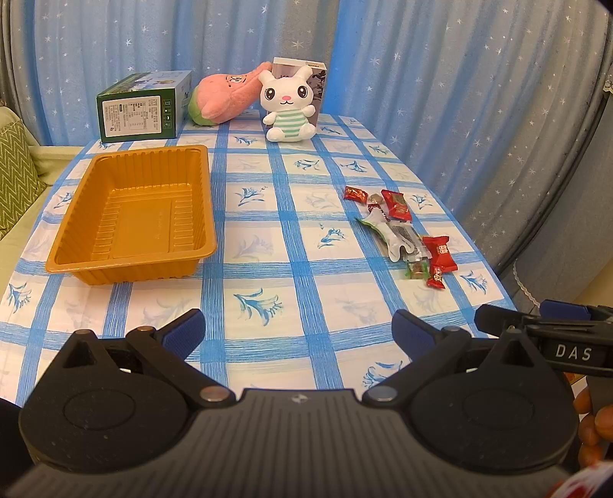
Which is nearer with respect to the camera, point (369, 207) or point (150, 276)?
point (150, 276)

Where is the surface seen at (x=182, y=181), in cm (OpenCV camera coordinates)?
(-21.0, -11.1, 48.1)

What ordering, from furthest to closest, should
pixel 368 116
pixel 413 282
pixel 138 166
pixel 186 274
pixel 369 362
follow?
pixel 368 116
pixel 138 166
pixel 413 282
pixel 186 274
pixel 369 362

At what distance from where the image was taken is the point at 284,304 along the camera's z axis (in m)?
0.34

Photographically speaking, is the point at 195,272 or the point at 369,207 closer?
the point at 195,272

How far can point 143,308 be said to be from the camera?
29.8 centimetres

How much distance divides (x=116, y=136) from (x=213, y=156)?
0.898 feet

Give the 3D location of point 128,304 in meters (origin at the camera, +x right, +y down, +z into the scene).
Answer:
(-0.206, 0.075, 0.297)

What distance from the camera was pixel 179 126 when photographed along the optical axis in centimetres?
62.4

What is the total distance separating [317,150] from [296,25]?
1.389 feet

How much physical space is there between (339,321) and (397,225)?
0.22 m

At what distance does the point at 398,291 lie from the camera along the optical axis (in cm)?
38.2

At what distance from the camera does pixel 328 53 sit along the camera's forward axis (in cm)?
75.9

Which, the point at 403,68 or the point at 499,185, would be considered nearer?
the point at 403,68

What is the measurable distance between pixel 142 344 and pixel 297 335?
0.25 m

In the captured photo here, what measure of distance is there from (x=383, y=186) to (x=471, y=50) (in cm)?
66.1

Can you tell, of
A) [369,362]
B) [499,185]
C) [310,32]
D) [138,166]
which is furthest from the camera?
[499,185]

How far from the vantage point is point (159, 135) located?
0.59m

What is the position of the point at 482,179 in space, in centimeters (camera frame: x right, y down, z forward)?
(81.1, -28.0, 105.2)

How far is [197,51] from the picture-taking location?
77.3cm

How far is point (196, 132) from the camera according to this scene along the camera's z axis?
2.119 feet

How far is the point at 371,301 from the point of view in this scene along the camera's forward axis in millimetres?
365

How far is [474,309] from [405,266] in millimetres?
135
